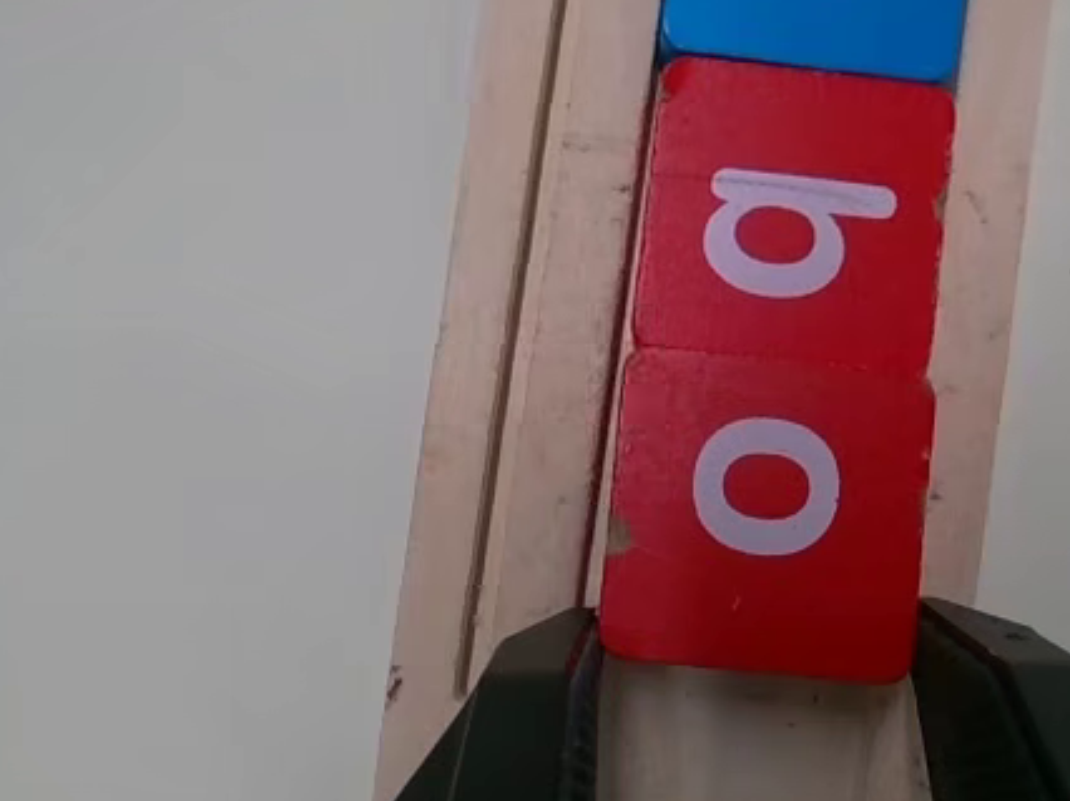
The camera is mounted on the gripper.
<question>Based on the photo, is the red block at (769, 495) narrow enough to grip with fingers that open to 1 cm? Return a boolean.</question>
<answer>False</answer>
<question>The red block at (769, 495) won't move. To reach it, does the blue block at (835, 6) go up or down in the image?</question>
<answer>Down.</answer>
